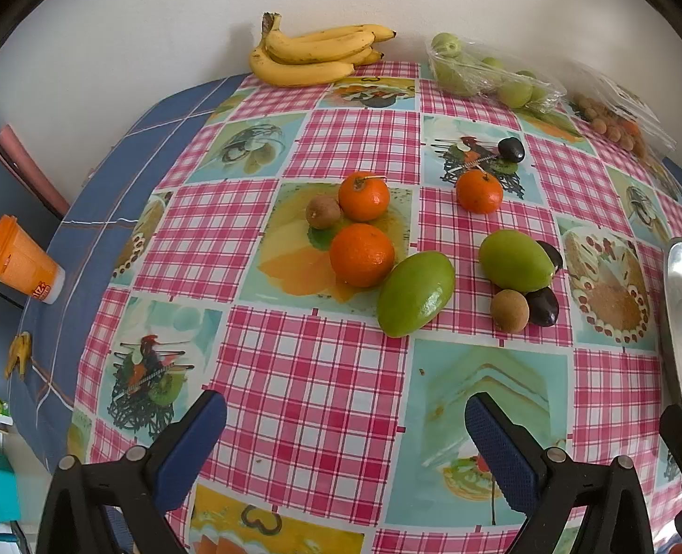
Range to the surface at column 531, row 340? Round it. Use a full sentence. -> In camera coordinates, the surface at column 531, row 340 has a depth of 6 inches.
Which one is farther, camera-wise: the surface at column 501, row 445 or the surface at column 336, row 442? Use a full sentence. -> From the camera's viewpoint, the farther of the surface at column 501, row 445 and the surface at column 336, row 442 is the surface at column 336, row 442.
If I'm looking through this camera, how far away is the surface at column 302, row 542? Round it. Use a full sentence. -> The z-distance from the camera to the surface at column 302, row 542 is 5 inches.
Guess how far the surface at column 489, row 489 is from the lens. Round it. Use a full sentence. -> The picture puts the surface at column 489, row 489 at a depth of 5 inches.
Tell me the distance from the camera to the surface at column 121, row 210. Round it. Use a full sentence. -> The estimated depth of the surface at column 121, row 210 from the camera is 11 inches.
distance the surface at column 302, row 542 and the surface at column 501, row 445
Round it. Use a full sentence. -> The actual distance between the surface at column 302, row 542 and the surface at column 501, row 445 is close to 5 inches.
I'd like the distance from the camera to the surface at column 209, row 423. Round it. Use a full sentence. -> The picture puts the surface at column 209, row 423 at a depth of 3 inches.
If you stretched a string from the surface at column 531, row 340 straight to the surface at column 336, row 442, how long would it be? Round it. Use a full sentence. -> The distance separating the surface at column 531, row 340 and the surface at column 336, row 442 is roughly 6 inches.
